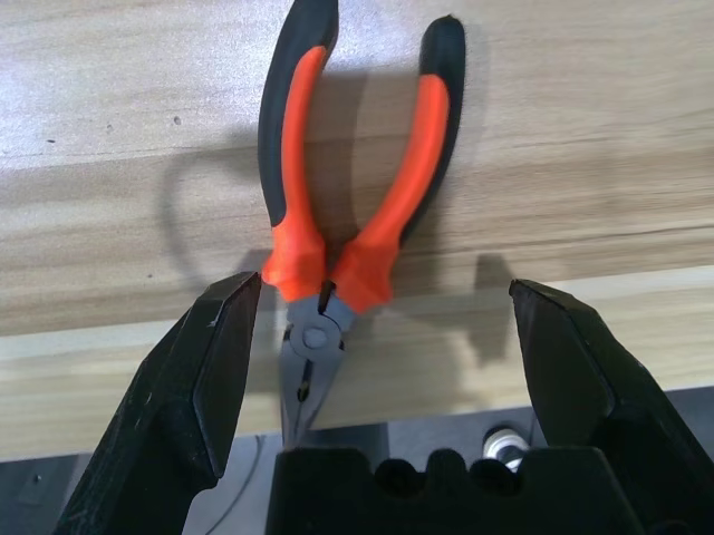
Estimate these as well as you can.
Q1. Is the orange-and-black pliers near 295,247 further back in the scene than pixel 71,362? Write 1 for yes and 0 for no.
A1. 0

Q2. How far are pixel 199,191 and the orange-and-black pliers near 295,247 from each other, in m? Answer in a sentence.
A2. In the real scene, pixel 199,191 and the orange-and-black pliers near 295,247 are separated by 0.043m, point to point.

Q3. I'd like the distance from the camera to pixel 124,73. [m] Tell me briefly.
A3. Pixel 124,73 appears at a camera distance of 0.142m.

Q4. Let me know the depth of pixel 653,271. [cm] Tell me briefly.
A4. The depth of pixel 653,271 is 17.2cm.

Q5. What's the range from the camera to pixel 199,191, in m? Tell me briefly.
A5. Pixel 199,191 is at a depth of 0.155m.

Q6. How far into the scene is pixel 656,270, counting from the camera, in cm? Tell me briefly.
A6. In this image, the depth of pixel 656,270 is roughly 17.2cm.

